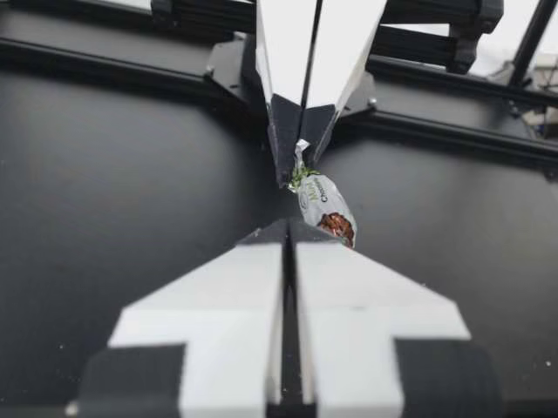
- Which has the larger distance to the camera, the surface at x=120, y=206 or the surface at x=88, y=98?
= surface at x=88, y=98
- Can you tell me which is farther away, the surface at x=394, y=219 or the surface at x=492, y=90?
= surface at x=492, y=90
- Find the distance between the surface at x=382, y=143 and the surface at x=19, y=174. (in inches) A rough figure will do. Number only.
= 14
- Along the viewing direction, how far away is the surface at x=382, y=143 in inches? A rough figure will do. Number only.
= 24
